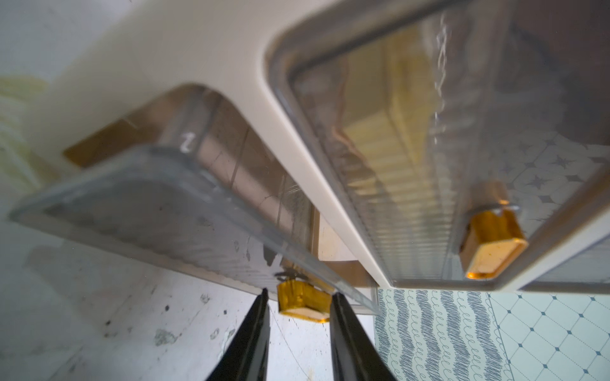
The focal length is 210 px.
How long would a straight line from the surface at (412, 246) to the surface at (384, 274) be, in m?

0.043 m.

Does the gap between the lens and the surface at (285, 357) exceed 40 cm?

No.

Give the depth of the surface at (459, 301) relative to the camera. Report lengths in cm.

52.7 cm.

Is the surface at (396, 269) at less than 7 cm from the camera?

No.

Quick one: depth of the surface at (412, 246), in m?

0.103 m.

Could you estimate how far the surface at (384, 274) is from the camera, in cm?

13.7 cm.

